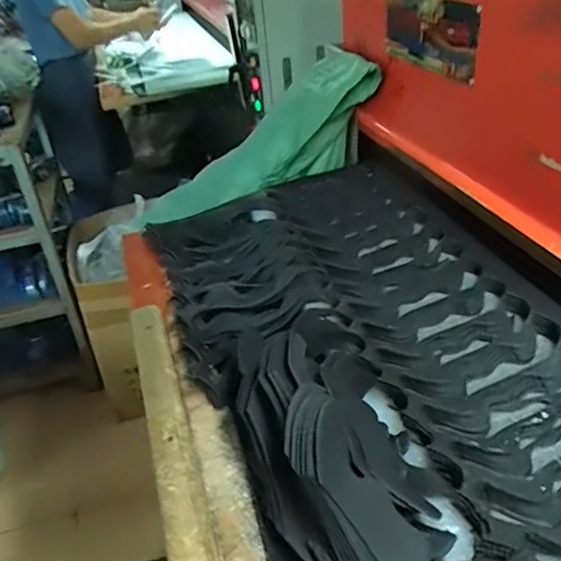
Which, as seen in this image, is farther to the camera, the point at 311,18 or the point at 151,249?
the point at 311,18

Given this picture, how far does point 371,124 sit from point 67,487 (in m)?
1.468

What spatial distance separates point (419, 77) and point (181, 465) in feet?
2.365

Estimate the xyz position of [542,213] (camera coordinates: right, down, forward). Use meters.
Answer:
(0.325, -0.083, 0.682)

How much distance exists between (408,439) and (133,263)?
23.88 inches

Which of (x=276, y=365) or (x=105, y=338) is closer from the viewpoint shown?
(x=276, y=365)

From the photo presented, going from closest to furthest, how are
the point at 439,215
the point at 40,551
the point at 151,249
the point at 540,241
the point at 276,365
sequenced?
the point at 276,365, the point at 540,241, the point at 439,215, the point at 151,249, the point at 40,551

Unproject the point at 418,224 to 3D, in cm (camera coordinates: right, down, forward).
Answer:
(21.9, -8.8, 87.4)

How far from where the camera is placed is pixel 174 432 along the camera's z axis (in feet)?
1.850

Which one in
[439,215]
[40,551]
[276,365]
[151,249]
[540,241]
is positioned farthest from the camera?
[40,551]

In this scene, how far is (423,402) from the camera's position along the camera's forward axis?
0.582m

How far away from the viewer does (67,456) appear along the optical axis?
6.050 feet

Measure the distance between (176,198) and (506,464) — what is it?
86.1 centimetres

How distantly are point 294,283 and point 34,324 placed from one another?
1.335 metres

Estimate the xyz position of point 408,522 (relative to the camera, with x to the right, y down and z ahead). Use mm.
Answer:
(108, 204, 466)

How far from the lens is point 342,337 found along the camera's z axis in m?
0.673

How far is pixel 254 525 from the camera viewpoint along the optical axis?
0.517m

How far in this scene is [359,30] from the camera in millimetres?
1017

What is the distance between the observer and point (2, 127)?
1.394 meters

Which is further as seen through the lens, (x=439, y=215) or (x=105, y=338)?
(x=105, y=338)

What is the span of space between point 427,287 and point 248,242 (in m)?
0.301

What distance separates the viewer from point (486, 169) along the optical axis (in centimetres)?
78.2

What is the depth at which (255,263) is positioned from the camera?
0.851 meters
